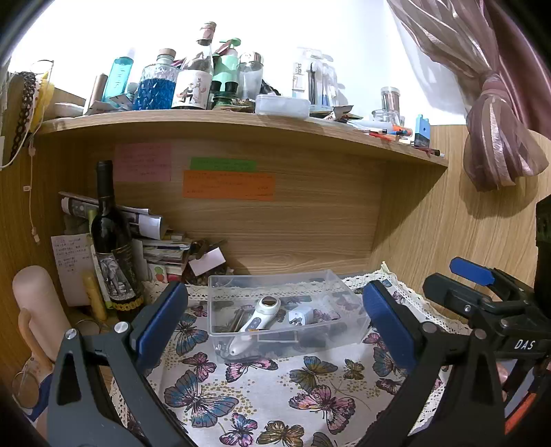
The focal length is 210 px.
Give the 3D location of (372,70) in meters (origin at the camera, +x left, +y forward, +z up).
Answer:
(-0.291, 0.464, 0.454)

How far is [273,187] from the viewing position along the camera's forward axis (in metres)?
0.482

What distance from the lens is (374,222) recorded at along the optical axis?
0.581m

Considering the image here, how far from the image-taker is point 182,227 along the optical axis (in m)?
0.452

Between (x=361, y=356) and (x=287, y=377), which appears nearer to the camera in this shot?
(x=287, y=377)

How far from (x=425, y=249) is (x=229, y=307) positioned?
45.5cm

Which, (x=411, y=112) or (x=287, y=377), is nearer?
(x=287, y=377)

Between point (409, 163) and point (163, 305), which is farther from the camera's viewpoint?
point (409, 163)

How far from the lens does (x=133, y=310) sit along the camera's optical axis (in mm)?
279

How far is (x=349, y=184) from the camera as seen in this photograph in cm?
52.8

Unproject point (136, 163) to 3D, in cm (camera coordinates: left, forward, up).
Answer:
(31.0, 38.3, 13.1)

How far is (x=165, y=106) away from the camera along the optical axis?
0.228 metres

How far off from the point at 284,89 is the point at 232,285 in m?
0.453

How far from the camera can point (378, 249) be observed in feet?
1.858

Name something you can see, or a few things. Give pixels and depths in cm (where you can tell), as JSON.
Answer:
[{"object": "dark wine bottle", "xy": [112, 240], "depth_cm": 24.5}, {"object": "white plug adapter", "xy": [299, 315], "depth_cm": 35.2}, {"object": "wooden shelf", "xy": [240, 125], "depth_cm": 23.6}, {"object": "butterfly cloth", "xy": [275, 395], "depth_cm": 21.5}, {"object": "clear plastic box", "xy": [330, 279]}]

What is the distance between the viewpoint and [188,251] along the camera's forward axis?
0.389 m

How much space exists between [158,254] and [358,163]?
1.680ft

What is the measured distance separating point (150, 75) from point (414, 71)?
0.660 meters
